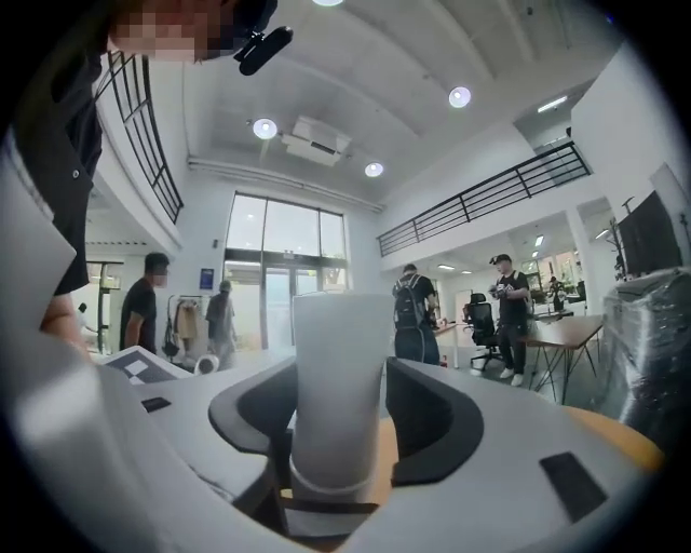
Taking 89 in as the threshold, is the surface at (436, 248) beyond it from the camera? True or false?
true
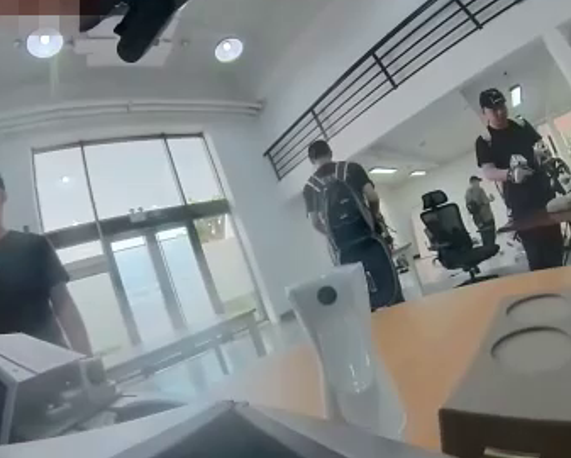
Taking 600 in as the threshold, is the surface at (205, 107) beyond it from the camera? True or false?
false
